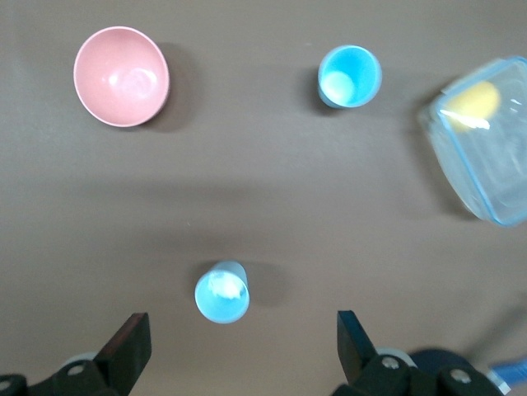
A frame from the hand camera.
TCP line-up move for the brighter cup near [349, 75]:
right 140 mm, up 207 mm
the paler cup near [222, 293] left/right of gripper:
left
